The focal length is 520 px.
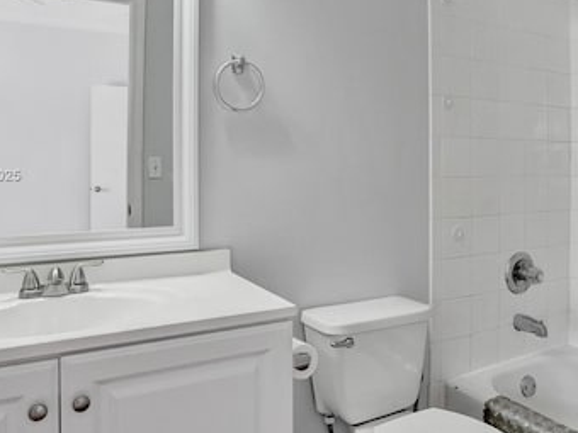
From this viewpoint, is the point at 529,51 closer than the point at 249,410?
No

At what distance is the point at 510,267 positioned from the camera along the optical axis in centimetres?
217

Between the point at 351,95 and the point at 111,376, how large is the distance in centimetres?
118

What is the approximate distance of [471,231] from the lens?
6.83 ft

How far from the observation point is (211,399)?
116cm

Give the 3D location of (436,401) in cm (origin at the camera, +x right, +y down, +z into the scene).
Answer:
(59, 72, 205)

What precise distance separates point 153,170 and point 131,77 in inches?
11.0

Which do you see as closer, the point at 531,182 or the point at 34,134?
the point at 34,134

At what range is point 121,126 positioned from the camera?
154 centimetres

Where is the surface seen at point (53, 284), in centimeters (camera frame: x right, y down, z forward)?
(-58, 16, 139)

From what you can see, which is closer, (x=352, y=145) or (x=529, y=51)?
(x=352, y=145)

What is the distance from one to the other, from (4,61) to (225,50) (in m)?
0.59

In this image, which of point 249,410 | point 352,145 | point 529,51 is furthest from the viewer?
point 529,51

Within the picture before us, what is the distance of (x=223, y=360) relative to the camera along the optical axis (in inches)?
45.8

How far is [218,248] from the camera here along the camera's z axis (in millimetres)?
1640

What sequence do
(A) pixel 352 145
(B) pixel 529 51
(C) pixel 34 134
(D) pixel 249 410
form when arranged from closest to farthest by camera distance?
(D) pixel 249 410, (C) pixel 34 134, (A) pixel 352 145, (B) pixel 529 51

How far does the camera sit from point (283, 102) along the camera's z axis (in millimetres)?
1705

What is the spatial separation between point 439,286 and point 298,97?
0.93m

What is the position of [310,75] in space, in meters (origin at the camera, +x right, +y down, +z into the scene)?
(0.08, -0.48, 1.74)

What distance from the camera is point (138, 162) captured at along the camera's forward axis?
5.14 feet

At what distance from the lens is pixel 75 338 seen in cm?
104

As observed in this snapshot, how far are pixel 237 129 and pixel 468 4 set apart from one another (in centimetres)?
113

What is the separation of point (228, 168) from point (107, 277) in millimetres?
460
